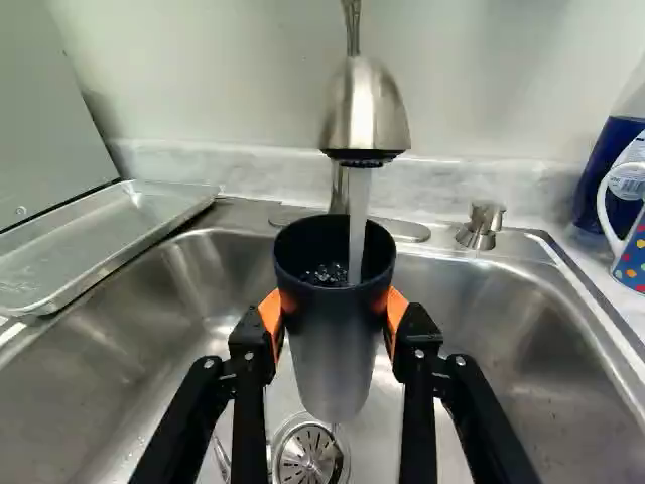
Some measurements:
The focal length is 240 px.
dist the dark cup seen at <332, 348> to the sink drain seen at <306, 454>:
297 mm
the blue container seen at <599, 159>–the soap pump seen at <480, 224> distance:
154 mm
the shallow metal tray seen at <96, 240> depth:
369 mm
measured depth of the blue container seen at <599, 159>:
287 mm
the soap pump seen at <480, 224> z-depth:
330 mm
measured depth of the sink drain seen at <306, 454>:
325 mm
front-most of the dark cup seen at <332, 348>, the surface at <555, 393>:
The dark cup seen at <332, 348>
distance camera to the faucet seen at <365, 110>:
120 mm
